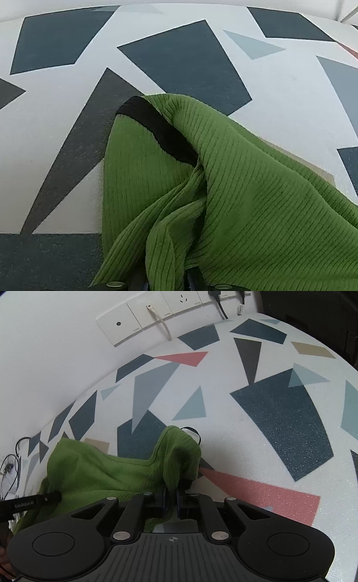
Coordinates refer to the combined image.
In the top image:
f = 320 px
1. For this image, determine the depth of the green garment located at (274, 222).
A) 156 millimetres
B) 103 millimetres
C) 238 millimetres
A) 156 millimetres
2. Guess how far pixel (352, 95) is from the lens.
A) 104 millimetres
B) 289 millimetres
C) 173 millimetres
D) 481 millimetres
B) 289 millimetres
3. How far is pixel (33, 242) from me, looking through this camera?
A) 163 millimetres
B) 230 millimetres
A) 163 millimetres
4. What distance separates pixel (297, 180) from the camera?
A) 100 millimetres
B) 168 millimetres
B) 168 millimetres
